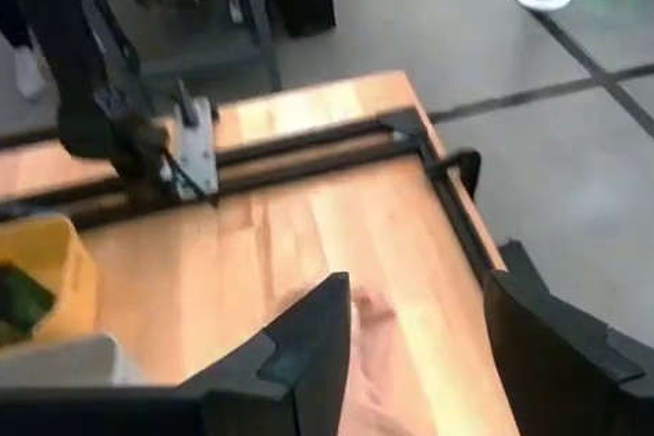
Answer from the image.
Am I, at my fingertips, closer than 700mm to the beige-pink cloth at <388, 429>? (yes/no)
Yes.

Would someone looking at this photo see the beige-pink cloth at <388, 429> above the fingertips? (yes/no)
No.

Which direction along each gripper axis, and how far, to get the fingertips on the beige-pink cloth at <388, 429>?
5mm to the right, 276mm down, 228mm forward.

